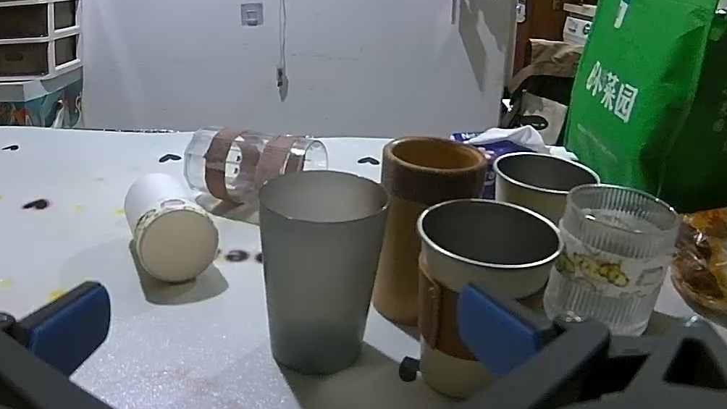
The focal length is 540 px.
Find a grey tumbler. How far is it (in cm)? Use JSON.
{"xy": [319, 270], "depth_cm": 28.0}
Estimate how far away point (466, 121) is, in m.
1.341
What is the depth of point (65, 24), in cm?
123.8
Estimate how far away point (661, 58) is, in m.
0.408
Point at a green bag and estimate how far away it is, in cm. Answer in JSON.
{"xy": [676, 85], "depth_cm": 39.4}
